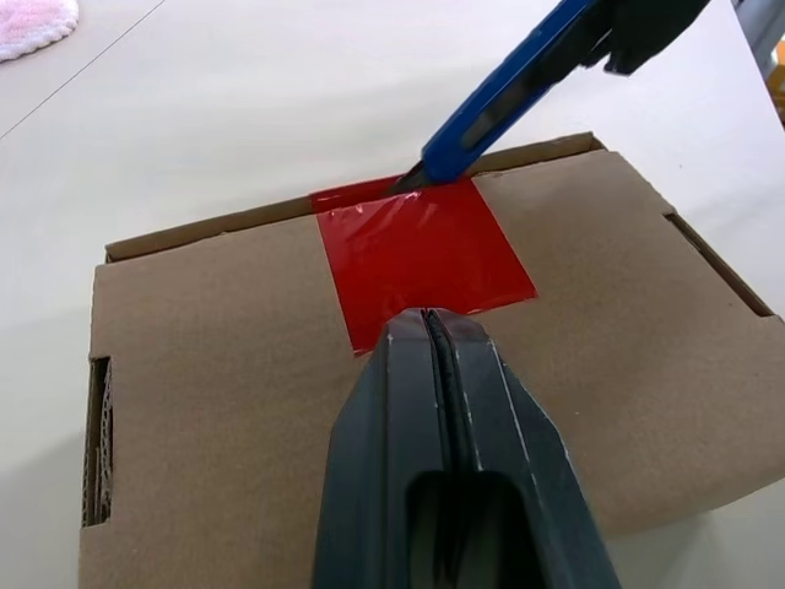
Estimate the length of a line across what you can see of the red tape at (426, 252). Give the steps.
Actual size ≈ 4.9 cm
Endpoints: (334, 283), (500, 229)
Size in the image = √((500 - 334)² + (283 - 229)²) = 175 px
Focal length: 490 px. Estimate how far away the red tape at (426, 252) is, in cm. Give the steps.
Depth = focal length · actual size / size in the image = 490 · 4.9 / 175 = 13.7 cm
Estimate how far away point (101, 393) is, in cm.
11.2
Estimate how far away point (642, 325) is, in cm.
11.6
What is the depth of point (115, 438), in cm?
10.1
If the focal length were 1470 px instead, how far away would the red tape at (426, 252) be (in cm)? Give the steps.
Depth = focal length · actual size / size in the image = 1470 · 4.9 / 175 = 41.2 cm
